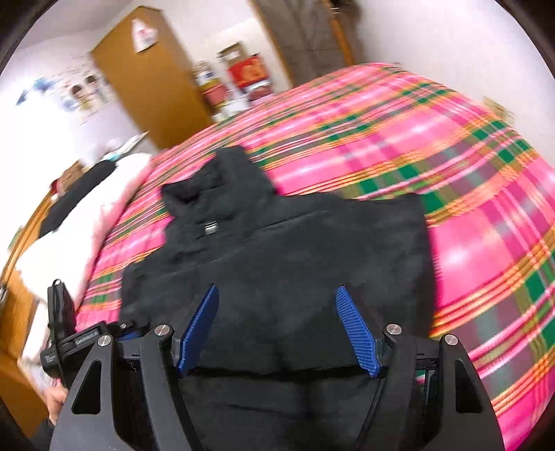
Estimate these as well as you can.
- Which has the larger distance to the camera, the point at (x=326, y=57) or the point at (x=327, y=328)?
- Of the two, the point at (x=326, y=57) and the point at (x=327, y=328), the farther is the point at (x=326, y=57).
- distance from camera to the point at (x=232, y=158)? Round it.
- The point at (x=232, y=158) is at a depth of 35 centimetres.
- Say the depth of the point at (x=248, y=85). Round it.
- From the look of it, the point at (x=248, y=85) is 205 centimetres from the camera.
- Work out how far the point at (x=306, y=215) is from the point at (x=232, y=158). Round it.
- The segment joining the point at (x=306, y=215) and the point at (x=232, y=158) has a length of 17 centimetres.
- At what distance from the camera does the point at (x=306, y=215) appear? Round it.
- From the viewpoint of this photo, the point at (x=306, y=215) is 28 centimetres away.
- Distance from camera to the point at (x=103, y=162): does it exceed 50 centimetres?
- Yes
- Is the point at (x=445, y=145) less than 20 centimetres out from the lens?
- No
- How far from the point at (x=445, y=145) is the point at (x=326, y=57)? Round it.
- distance from the point at (x=326, y=57) to the point at (x=445, y=145) is roughly 288 centimetres
